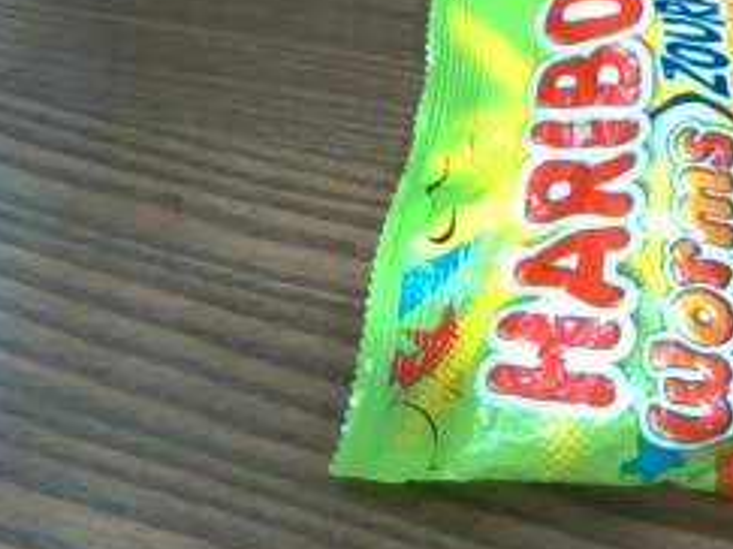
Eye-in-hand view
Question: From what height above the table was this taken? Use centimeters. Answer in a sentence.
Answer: It's 20 centimetres up.

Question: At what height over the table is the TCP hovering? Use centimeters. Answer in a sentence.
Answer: The tips are 10 centimetres up.

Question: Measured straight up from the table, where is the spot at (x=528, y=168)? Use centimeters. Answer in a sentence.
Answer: Its height is 2 centimetres.

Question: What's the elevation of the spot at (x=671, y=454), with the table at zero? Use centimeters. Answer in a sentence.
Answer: Its height is 3 centimetres.

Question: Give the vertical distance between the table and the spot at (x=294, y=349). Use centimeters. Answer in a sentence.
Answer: It's 0 centimetres up.

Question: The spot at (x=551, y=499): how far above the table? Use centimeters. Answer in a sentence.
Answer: Its height is 0 centimetres.

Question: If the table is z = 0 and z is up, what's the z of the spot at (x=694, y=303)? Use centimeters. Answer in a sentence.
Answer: Its height is 4 centimetres.

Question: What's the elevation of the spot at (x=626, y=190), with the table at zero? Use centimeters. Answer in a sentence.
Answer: It's 3 centimetres up.

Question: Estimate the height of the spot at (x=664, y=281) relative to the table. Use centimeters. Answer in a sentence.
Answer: Its height is 4 centimetres.

